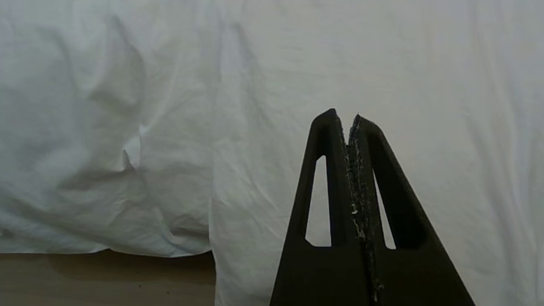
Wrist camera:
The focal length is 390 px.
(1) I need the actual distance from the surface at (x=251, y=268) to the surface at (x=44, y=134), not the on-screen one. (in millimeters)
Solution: about 295 mm
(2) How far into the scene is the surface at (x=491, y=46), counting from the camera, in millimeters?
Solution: about 327 mm
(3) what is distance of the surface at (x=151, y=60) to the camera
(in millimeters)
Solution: about 439 mm
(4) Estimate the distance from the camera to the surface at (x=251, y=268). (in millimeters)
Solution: about 398 mm
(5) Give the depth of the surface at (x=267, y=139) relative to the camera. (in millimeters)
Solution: about 365 mm
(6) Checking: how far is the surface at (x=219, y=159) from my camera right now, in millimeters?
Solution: about 393 mm
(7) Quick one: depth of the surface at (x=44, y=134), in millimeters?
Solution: about 492 mm
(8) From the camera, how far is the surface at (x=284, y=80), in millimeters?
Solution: about 359 mm
